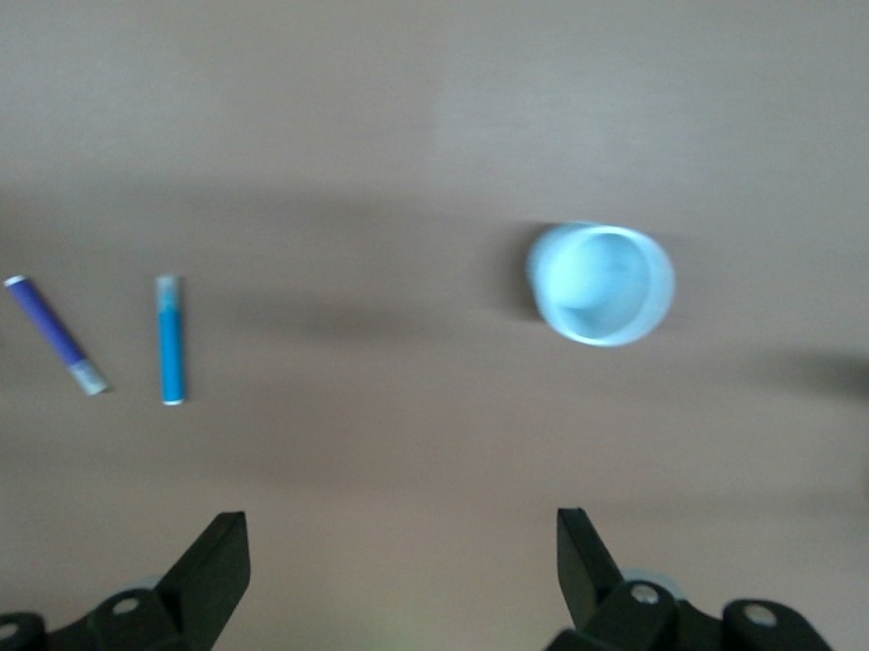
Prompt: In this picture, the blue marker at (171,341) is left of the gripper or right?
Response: Left.

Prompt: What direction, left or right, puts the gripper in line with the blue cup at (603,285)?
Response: Right.

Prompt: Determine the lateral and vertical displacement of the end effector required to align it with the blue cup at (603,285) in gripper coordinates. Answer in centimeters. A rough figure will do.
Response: Right 16 centimeters; up 6 centimeters.

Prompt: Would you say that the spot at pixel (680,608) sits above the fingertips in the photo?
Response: No.

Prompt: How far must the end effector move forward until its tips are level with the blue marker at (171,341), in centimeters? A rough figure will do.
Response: 34 centimeters.

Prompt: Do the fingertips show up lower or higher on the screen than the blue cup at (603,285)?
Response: Lower.

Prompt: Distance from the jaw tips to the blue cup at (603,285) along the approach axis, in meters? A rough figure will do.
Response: 0.31 meters.

